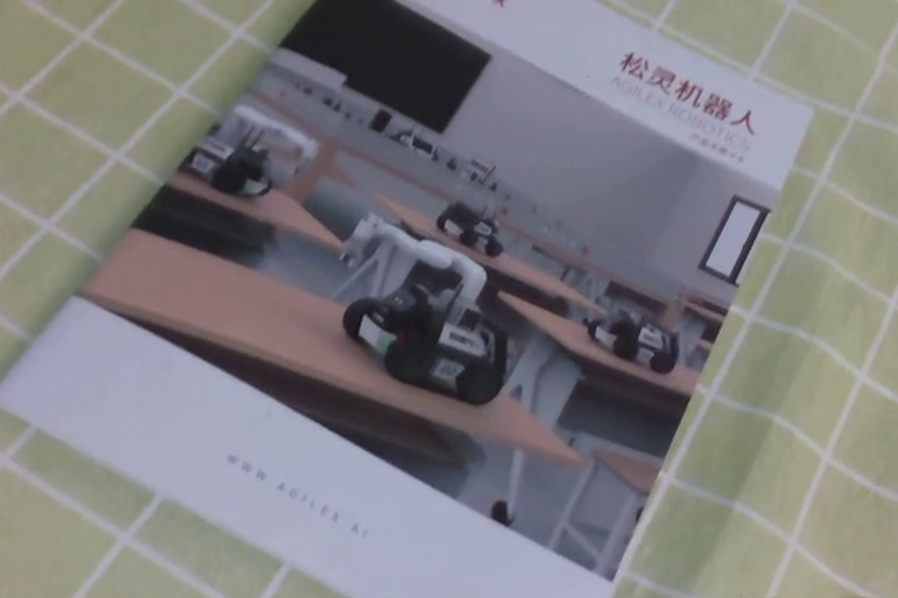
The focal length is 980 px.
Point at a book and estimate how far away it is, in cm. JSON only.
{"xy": [396, 336], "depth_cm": 36.9}
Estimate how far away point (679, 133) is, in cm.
43.1
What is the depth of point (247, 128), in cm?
39.9
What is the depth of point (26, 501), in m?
0.328
